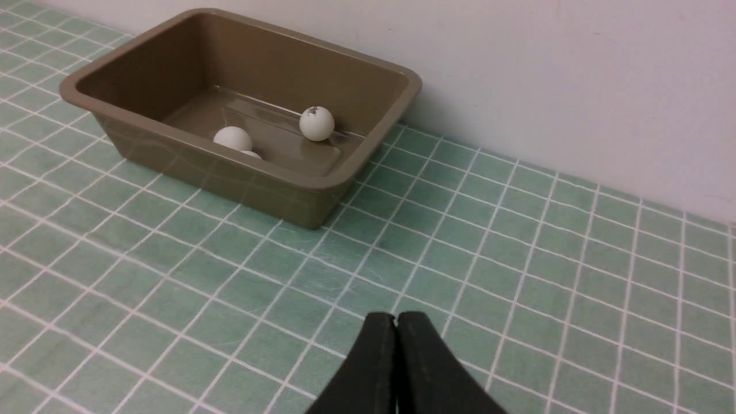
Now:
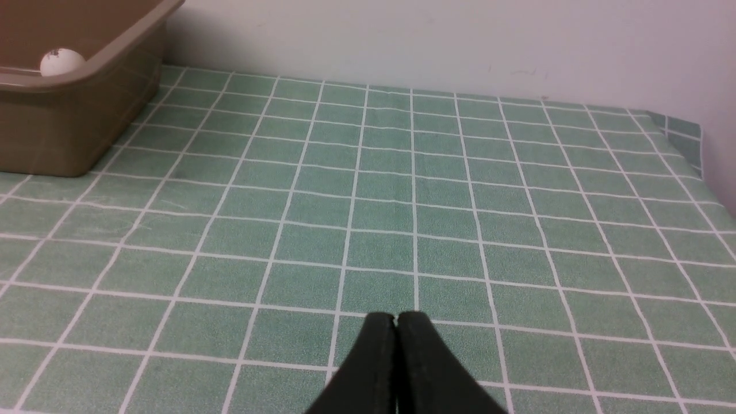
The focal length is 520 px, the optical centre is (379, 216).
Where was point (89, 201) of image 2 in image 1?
[318, 256]
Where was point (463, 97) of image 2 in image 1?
[648, 206]
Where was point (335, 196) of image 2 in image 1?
[499, 298]
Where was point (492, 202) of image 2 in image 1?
[642, 342]
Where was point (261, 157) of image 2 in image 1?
[447, 240]
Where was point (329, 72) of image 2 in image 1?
[524, 153]
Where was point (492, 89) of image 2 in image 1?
[682, 203]
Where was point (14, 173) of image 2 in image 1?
[271, 216]
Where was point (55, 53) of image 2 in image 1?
[314, 111]
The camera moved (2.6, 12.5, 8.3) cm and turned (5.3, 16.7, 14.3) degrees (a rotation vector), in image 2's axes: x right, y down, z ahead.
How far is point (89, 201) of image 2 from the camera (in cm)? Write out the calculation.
Match in image 1: (318, 256)
Lens distortion: small
Without the rotation = (318, 256) rotated by (-5.3, -16.7, -14.3) degrees = (173, 345)
Disparity in y = 345 - 201 = 144 px
Pixels from centre = 345 - 216 = 129 px
Depth = (focal length * move down - pixels from centre * move ahead) / disparity = (520 * 12.5 - 129 * 8.3) / 144 = (6500 - 1070.7) / 144 = 5429.3 / 144 = 37.7 cm
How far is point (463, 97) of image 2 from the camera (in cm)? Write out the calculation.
Match in image 1: (648, 206)
Lens distortion: small
Without the rotation = (648, 206) rotated by (-5.3, -16.7, -14.3) degrees = (474, 211)
Disparity in y = 211 - 97 = 114 px
Pixels from centre = 211 - 216 = -5 px
Depth = (focal length * move down - pixels from centre * move ahead) / disparity = (520 * 12.5 - (-5) * 8.3) / 114 = (6500 - (-41.5)) / 114 = 6541.5 / 114 = 57.4 cm
